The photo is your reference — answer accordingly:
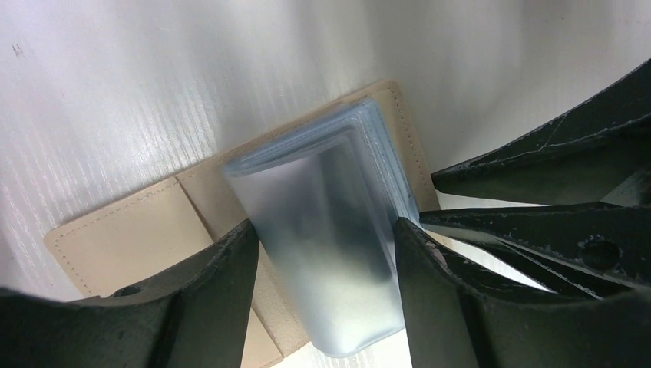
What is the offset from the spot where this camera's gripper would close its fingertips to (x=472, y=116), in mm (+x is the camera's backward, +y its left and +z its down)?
(-7, -69, -51)

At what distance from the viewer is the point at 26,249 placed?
13.8cm

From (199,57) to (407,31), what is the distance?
87 mm

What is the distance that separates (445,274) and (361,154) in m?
0.056

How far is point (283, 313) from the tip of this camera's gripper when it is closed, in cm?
5.3

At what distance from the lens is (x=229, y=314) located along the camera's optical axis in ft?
0.332

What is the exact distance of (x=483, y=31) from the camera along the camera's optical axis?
147 millimetres

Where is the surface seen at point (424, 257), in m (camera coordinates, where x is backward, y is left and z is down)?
(-0.101, -0.028, 0.022)

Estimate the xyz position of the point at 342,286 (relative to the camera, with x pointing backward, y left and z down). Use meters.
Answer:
(-0.135, -0.005, 0.041)

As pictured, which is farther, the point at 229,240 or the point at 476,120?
the point at 476,120

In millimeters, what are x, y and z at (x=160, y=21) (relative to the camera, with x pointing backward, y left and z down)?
(-125, 65, -63)

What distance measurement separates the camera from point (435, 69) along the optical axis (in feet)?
0.484

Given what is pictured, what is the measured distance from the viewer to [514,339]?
5.3cm

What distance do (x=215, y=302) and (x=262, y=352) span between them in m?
0.097

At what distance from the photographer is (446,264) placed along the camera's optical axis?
9.1cm

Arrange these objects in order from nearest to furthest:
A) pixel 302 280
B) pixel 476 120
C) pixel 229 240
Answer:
pixel 229 240
pixel 302 280
pixel 476 120

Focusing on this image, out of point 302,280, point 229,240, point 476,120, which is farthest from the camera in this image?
point 476,120

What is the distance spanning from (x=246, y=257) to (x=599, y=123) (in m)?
0.119

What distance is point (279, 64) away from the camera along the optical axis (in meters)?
0.136

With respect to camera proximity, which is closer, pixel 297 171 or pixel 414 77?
pixel 297 171

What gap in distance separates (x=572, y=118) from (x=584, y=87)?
0.278ft

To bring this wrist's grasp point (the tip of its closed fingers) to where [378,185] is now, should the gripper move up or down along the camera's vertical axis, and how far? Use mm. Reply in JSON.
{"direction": "up", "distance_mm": 19}

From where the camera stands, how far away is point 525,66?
154 mm

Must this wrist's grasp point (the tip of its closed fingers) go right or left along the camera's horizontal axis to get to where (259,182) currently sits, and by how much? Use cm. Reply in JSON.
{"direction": "left", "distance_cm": 2.4}

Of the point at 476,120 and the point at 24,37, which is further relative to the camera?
the point at 476,120

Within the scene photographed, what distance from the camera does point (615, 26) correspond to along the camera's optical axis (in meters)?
0.156
